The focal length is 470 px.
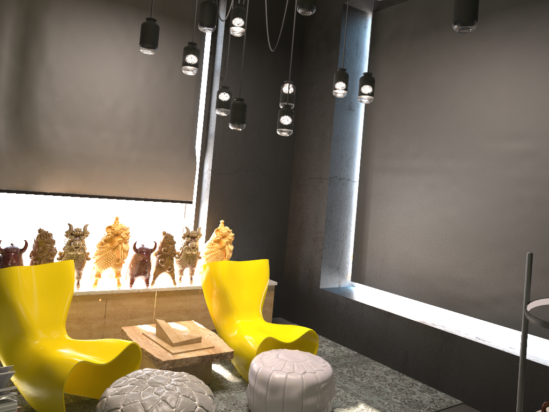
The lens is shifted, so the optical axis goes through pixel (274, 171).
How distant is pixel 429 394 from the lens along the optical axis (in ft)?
12.5

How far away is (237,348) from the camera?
374 cm

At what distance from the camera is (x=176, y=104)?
5.20 m

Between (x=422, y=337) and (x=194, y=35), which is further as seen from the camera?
(x=194, y=35)

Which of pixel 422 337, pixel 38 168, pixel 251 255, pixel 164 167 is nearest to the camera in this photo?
pixel 422 337

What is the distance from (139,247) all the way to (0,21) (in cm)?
237

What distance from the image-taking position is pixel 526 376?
334 centimetres

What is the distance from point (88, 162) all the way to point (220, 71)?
1700 millimetres

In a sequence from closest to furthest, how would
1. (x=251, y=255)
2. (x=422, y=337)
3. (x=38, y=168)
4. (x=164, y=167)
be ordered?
(x=422, y=337)
(x=38, y=168)
(x=164, y=167)
(x=251, y=255)

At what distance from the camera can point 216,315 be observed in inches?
161

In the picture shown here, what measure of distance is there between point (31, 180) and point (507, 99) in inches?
171

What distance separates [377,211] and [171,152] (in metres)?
2.34

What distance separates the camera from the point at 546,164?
3.78m

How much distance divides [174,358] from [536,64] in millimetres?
3656

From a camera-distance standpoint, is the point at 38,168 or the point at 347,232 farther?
the point at 347,232

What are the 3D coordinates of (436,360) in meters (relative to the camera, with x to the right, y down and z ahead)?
(1.35, 1.57, 3.95)

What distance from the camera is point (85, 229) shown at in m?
4.05

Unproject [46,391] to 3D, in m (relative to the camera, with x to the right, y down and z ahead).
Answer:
(-1.33, 1.29, 2.77)

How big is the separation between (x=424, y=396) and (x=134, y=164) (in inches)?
136

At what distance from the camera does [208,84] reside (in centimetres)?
541

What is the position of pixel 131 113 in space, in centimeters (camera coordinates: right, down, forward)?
(-149, -60, 492)

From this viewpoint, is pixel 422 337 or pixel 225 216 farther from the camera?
pixel 225 216

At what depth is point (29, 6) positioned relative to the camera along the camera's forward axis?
4356 millimetres
